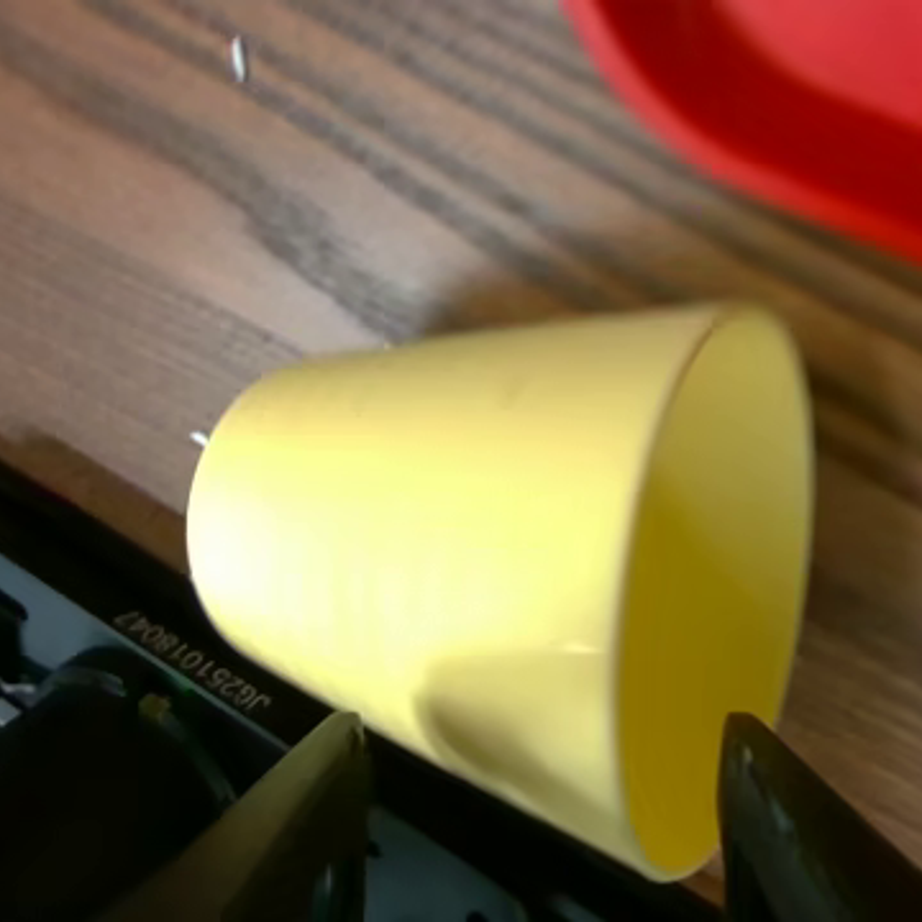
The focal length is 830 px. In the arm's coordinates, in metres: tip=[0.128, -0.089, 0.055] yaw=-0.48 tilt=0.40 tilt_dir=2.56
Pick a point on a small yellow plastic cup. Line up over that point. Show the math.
Small yellow plastic cup: pixel (500, 508)
Spot straight below the gripper: (541, 757)
Error right in the image ≈ -0.009 m
Error up in the image ≈ 0.027 m
Image right, in the arm's axes = (cos(yaw), sin(yaw)) = (cos(-0.48), sin(-0.48)) = (0.887, -0.462)
Image up, in the arm's axes = (-sin(yaw), cos(yaw)) = (0.462, 0.887)
Move = error right * image right + error up * image up = -0.009 * (0.887, -0.462) + 0.027 * (0.462, 0.887) = (0.004, 0.028) m
Target = tip + move = (0.128, -0.089) + (0.004, 0.028) = (0.132, -0.061) m
Distance to move = sqrt(0.004^2 + 0.028^2) = 0.028 m
Lined up before the move (within 0.02 m)? 0.028 >= 0.02, so no
